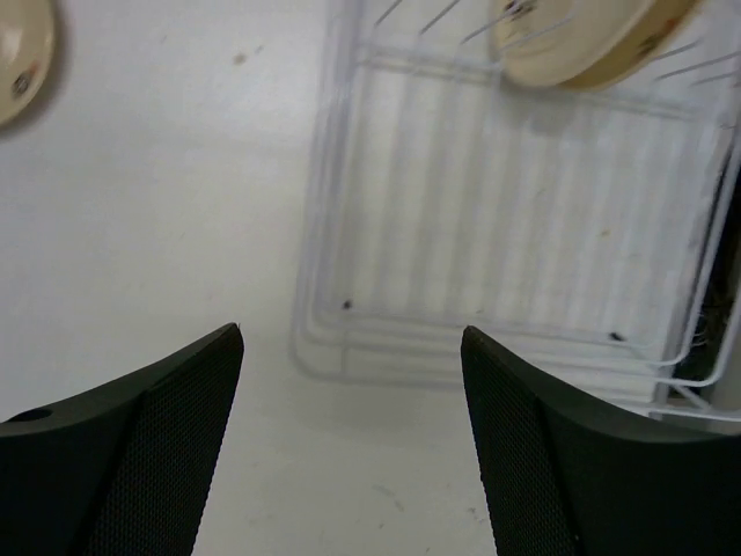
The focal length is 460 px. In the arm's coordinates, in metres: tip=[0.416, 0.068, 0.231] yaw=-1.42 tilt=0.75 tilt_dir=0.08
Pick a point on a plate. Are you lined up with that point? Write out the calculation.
Plate: at (27, 20)
Where the gripper would land if lowered vertically: (345, 266)
Gap right in the image ~ -0.219 m
Gap up in the image ~ 0.171 m
Image right, in the arm's axes = (cos(yaw), sin(yaw)) = (cos(-1.42), sin(-1.42)) = (0.150, -0.989)
Image up, in the arm's axes = (-sin(yaw), cos(yaw)) = (0.989, 0.150)
Move = gap right * image right + gap up * image up = -0.219 * (0.150, -0.989) + 0.171 * (0.989, 0.150) = (0.136, 0.242) m
Target = tip + move = (0.416, 0.068) + (0.136, 0.242) = (0.552, 0.310) m
Distance to move = sqrt(0.136**2 + 0.242**2) = 0.278 m
Lined up (within 0.02 m)? 0.278 >= 0.02, so no
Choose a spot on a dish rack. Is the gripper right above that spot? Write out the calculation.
Dish rack: at (551, 219)
Where the gripper would land if lowered vertically: (345, 266)
Gap right in the image ~ 0.168 m
Gap up in the image ~ 0.039 m
Image right, in the arm's axes = (cos(yaw), sin(yaw)) = (cos(-1.42), sin(-1.42)) = (0.150, -0.989)
Image up, in the arm's axes = (-sin(yaw), cos(yaw)) = (0.989, 0.150)
Move = gap right * image right + gap up * image up = 0.168 * (0.150, -0.989) + 0.039 * (0.989, 0.150) = (0.064, -0.160) m
Target = tip + move = (0.416, 0.068) + (0.064, -0.160) = (0.480, -0.092) m
Distance to move = sqrt(0.064**2 + (-0.160)**2) = 0.172 m
Lined up (within 0.02 m)? 0.172 >= 0.02, so no
